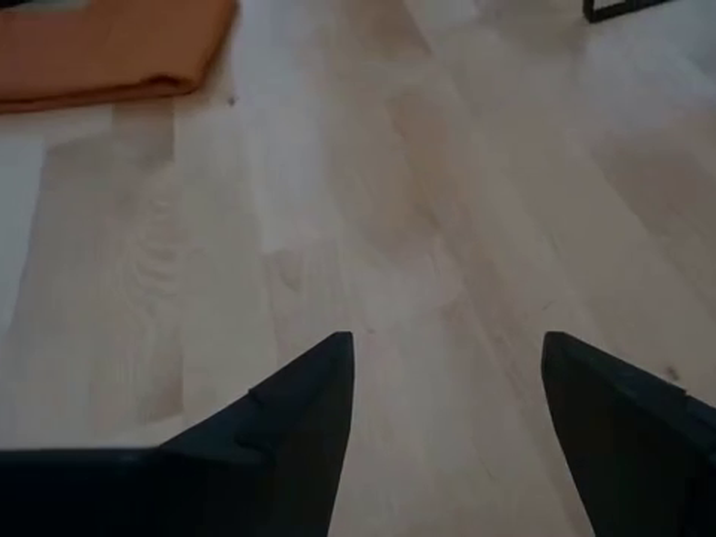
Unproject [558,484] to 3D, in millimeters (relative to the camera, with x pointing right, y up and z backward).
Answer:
(71, -77, -164)

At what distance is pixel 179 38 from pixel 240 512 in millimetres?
401

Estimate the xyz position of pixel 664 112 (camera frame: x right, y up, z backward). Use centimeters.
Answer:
(17.0, 8.7, -25.2)

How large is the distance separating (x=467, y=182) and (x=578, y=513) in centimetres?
16.2

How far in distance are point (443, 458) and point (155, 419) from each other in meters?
0.124

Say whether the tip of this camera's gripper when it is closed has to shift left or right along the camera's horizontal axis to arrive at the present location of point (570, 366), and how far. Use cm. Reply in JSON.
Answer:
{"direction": "right", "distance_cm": 1.9}

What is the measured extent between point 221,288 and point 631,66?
271 mm

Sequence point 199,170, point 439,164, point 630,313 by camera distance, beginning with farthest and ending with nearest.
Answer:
point 199,170 → point 439,164 → point 630,313

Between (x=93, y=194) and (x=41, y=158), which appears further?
(x=41, y=158)

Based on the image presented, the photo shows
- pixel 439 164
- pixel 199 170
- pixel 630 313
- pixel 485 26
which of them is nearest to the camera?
pixel 630 313

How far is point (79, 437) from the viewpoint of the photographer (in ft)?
0.709

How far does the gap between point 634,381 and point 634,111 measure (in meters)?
0.239

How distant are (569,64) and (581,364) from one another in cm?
26.9

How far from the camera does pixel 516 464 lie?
171 mm

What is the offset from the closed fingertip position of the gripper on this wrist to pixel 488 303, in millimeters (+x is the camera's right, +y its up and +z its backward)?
(38, 4, -103)

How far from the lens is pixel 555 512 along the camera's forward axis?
0.159m

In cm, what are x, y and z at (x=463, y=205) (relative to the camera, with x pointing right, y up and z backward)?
(5.4, 3.3, -24.4)

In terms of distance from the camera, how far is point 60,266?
10.89 inches

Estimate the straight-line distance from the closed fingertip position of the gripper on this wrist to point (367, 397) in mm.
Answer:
98

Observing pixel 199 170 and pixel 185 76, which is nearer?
pixel 199 170

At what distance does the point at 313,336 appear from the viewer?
220mm

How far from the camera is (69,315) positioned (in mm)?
255

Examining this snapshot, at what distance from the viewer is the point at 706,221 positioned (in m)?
0.209

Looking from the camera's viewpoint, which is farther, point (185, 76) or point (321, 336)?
point (185, 76)

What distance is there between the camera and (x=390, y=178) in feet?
0.871

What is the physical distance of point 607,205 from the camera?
0.226m

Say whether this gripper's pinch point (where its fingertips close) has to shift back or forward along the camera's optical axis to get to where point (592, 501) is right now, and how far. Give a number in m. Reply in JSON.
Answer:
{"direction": "back", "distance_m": 0.028}
